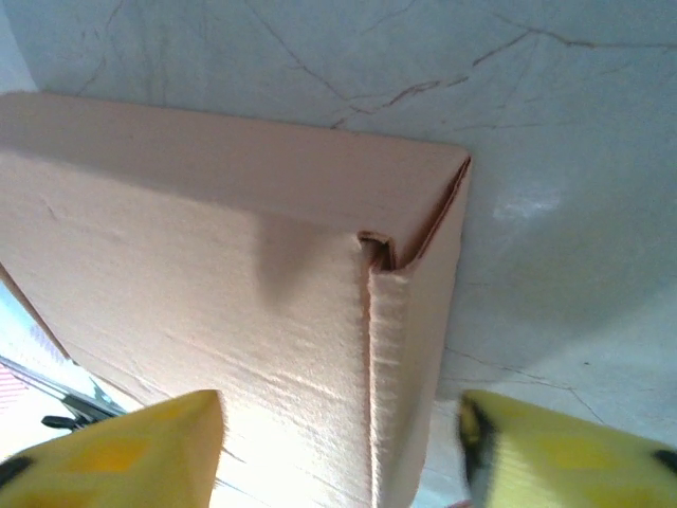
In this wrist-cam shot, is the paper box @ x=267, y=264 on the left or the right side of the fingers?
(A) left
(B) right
A
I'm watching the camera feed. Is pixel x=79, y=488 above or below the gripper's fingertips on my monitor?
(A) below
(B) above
A
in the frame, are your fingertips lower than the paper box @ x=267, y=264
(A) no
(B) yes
B
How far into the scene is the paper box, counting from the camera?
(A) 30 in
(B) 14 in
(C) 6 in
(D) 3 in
D
